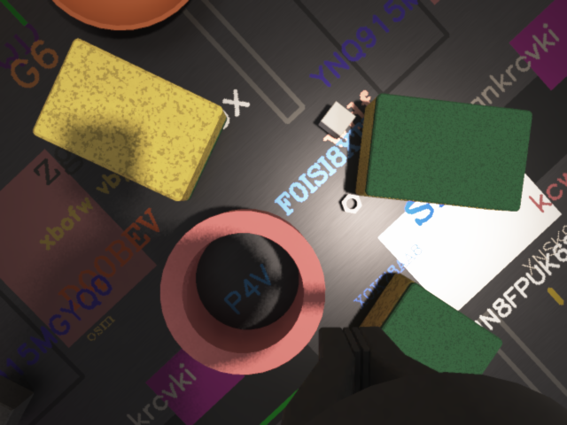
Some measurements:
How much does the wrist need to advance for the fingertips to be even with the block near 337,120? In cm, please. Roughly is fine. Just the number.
15
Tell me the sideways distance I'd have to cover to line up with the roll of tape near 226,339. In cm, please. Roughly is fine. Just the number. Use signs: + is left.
6
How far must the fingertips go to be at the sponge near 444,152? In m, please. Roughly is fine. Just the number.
0.17
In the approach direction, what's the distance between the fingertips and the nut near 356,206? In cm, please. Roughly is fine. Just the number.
16
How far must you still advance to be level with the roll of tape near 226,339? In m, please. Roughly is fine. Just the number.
0.13
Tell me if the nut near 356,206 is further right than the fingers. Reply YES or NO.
YES
